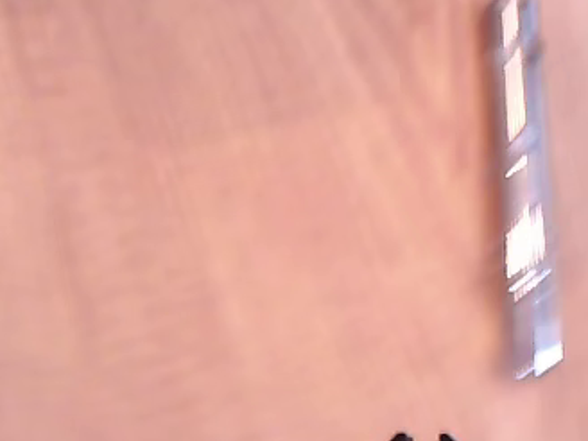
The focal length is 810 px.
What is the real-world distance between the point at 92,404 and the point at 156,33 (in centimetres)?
10.4

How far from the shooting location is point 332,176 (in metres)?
0.24

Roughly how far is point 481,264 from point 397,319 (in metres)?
0.03

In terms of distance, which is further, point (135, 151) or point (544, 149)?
point (544, 149)

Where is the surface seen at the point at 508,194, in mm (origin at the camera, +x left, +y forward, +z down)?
(-68, 254, -9)

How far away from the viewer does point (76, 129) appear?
0.23 m

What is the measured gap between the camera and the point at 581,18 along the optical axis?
26.8 cm

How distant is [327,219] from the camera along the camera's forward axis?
9.51 inches

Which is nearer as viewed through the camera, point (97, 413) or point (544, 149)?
point (97, 413)

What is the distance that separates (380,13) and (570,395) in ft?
0.44

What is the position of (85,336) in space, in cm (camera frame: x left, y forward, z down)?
(5.5, 22.4, 3.1)

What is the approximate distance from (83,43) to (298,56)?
0.06 meters

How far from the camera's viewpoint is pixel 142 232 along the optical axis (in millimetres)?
231

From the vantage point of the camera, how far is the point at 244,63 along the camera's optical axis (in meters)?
0.24

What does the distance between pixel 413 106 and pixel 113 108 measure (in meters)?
0.09

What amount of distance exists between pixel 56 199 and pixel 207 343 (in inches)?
2.15

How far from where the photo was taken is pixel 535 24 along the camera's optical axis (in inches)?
10.39

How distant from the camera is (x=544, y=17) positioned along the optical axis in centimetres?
26.6

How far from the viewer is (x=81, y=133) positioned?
23.2cm

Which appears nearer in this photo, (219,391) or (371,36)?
(219,391)

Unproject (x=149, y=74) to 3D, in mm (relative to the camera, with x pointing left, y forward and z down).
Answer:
(39, 238, -40)
